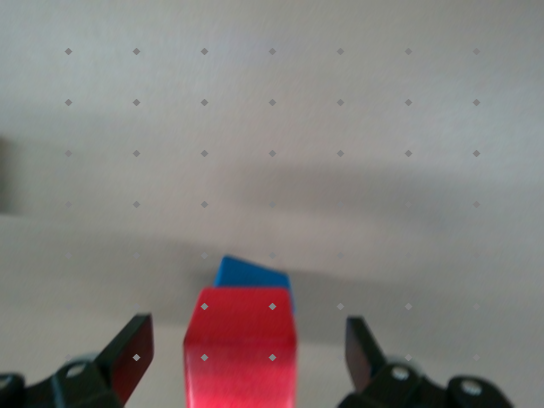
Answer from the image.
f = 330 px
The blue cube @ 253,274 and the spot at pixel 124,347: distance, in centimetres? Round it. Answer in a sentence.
The real-world distance between the blue cube @ 253,274 and the spot at pixel 124,347 is approximately 11cm.

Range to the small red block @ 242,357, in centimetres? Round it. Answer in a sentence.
Relative to the camera, the small red block @ 242,357 sits at a depth of 15cm.

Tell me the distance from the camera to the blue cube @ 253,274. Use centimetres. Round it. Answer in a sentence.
In camera coordinates, the blue cube @ 253,274 has a depth of 23cm.

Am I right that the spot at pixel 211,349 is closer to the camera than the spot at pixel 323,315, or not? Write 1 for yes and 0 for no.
1

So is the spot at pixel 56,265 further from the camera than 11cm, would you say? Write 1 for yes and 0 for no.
1

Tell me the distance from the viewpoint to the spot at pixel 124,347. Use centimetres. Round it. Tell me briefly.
The camera depth at the spot at pixel 124,347 is 12cm.

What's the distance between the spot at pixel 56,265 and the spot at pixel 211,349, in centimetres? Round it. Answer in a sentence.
The spot at pixel 211,349 lies at a distance from the spot at pixel 56,265 of about 15cm.

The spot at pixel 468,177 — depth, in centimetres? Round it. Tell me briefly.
The spot at pixel 468,177 is at a depth of 23cm.

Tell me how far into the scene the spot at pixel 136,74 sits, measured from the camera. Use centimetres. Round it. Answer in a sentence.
From the viewpoint of this photo, the spot at pixel 136,74 is 21cm away.

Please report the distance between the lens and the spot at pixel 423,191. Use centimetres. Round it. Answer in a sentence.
Measured from the camera, the spot at pixel 423,191 is 23cm away.

